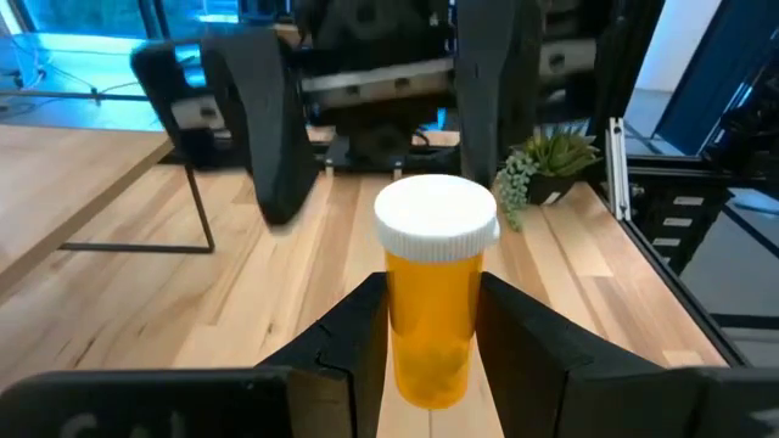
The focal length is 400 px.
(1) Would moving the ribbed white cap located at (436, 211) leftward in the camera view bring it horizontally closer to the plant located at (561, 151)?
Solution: no
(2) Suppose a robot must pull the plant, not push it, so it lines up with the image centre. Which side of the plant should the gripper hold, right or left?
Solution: left
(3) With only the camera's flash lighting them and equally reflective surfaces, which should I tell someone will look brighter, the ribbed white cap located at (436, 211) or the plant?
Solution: the ribbed white cap
